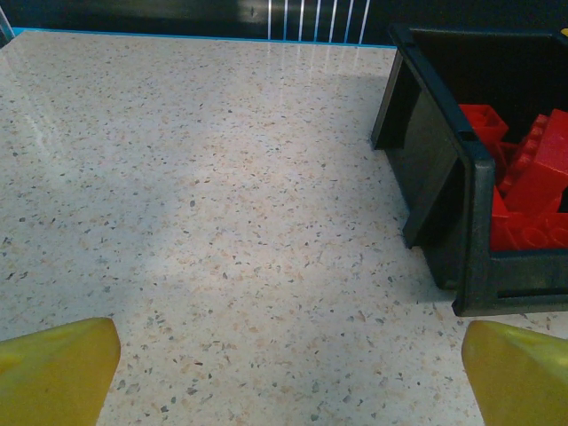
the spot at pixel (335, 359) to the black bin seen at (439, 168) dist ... 4.1 inches.
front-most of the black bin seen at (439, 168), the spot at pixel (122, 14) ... The black bin seen at (439, 168).
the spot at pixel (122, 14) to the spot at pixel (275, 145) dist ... 11.3 inches.
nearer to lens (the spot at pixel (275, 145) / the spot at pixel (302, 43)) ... The spot at pixel (275, 145).
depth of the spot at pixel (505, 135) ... 10.4 inches.
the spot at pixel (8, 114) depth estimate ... 10.7 inches.
